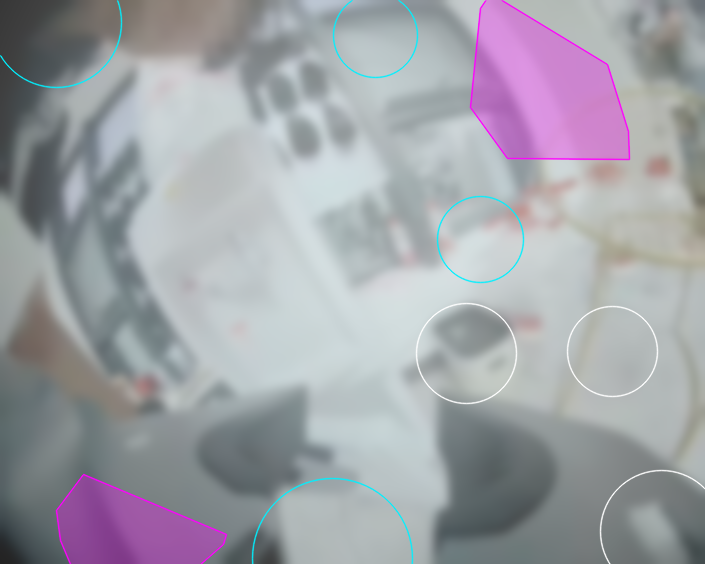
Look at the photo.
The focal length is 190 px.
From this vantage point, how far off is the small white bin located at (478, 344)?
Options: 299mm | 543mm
543mm
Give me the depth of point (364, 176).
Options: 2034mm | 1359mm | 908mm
908mm
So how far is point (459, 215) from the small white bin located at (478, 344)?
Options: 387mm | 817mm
817mm
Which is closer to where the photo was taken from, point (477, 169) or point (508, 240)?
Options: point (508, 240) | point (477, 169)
point (508, 240)
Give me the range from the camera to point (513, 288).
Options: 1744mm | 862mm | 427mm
427mm
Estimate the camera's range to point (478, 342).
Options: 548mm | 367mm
548mm
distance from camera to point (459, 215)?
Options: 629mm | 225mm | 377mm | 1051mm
1051mm
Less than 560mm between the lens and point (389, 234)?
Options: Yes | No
No
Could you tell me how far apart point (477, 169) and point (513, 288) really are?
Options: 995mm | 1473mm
995mm
